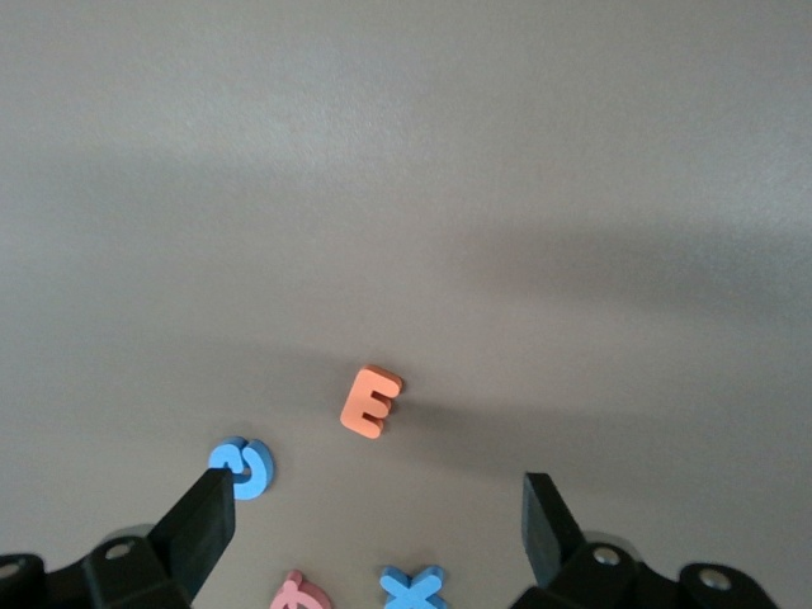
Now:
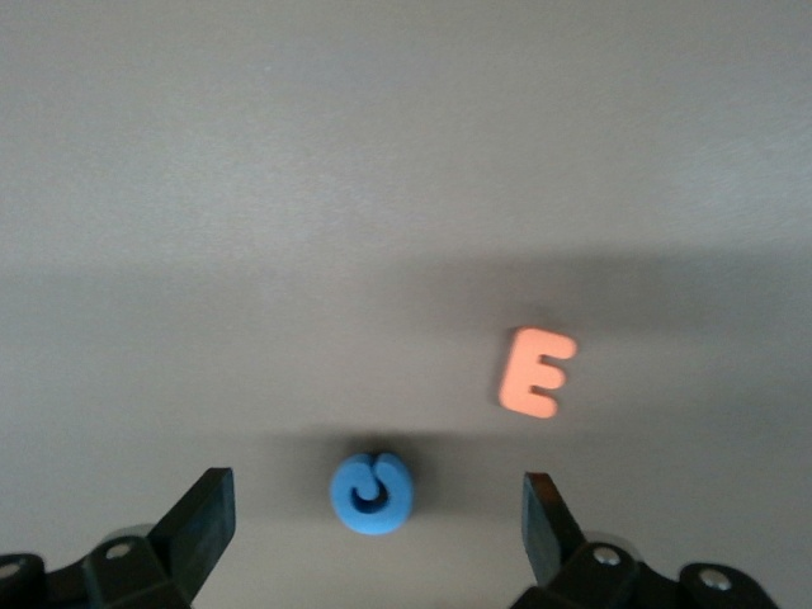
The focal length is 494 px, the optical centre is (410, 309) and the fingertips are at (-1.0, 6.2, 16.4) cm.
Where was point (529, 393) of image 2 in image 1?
[363, 418]
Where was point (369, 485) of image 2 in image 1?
[238, 462]
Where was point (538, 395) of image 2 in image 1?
[369, 420]
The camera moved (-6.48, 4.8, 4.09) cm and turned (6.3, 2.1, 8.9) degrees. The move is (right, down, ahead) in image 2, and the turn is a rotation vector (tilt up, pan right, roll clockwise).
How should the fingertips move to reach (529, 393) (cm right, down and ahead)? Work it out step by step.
Match in image 1: (363, 418)
Lens distortion: small
Corrected for the turn = (363, 418) rotated by (-6.3, -2.1, -8.9) degrees = (365, 485)
Shift in x = 365 − 529 = -164 px
Pixels from centre = 365 − 410 = -45 px
Depth = (focal length × move right − pixels from centre × move ahead) ÷ shift = (494 × (-6.48) − (-45) × 4.09) ÷ (-164) = (-3201.12 − (-184.05)) ÷ (-164) = -3017.07 ÷ (-164) = 18.4 cm
Right of the camera = (x − centre x) × depth ÷ focal length = (529 − 410) × 18.4 ÷ 494 = 4.4 cm
Down from the camera = (y − centre y) × depth ÷ focal length = (393 − 309) × 18.4 ÷ 494 = 3.1 cm
Offset = (right, down, depth) − fingertips = (4.4, 3.1, 18.4) − (-1.0, 6.2, 16.4) = (5.4, -3.1, 2.0) cm
Is that point where the fingertips would close? no
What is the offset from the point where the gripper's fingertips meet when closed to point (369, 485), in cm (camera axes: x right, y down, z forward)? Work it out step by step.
Match in image 1: (238, 462)
Lens distortion: small
Corrected for the turn = (238, 462) rotated by (-6.3, -2.1, -8.9) degrees = (241, 554)
Shift in x = 241 − 369 = -128 px
Pixels from centre = 241 − 410 = -169 px
Depth = (focal length × move right − pixels from centre × move ahead) ÷ shift = (494 × (-6.48) − (-169) × 4.09) ÷ (-128) = (-3201.12 − (-691.21)) ÷ (-128) = -2509.91 ÷ (-128) = 19.6 cm
Right of the camera = (x − centre x) × depth ÷ focal length = (369 − 410) × 19.6 ÷ 494 = -1.6 cm
Down from the camera = (y − centre y) × depth ÷ focal length = (485 − 309) × 19.6 ÷ 494 = 7.0 cm
Offset = (right, down, depth) − fingertips = (-1.6, 7.0, 19.6) − (-1.0, 6.2, 16.4) = (-0.6, 0.8, 3.2) cm
Is that point where the fingertips would close? no
